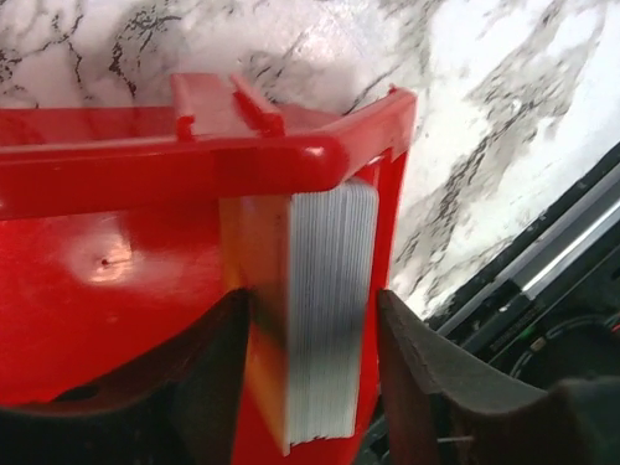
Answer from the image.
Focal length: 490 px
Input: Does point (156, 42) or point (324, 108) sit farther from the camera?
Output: Point (324, 108).
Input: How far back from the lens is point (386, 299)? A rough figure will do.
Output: Approx. 13 centimeters.
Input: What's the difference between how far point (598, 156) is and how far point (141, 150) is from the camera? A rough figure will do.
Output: Approx. 13 centimeters.
